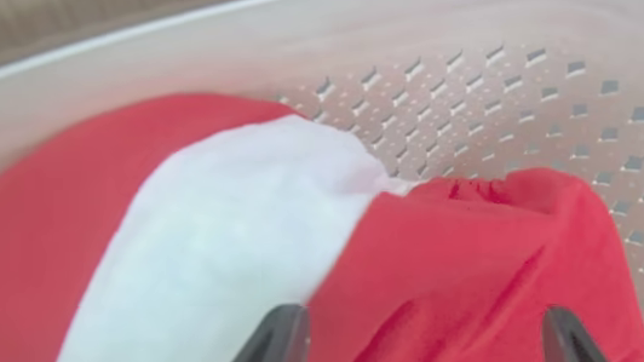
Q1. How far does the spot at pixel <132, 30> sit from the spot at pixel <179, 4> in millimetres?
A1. 10 millimeters

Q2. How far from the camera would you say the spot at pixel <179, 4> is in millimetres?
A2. 125 millimeters

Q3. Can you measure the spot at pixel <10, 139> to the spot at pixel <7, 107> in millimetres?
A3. 10 millimeters

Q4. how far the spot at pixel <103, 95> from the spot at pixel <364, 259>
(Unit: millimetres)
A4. 63 millimeters

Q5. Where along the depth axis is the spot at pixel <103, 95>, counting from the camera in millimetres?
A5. 132 millimeters

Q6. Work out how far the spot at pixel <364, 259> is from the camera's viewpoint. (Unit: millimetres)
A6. 114 millimeters

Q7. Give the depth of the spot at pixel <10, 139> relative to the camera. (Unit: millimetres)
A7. 133 millimeters

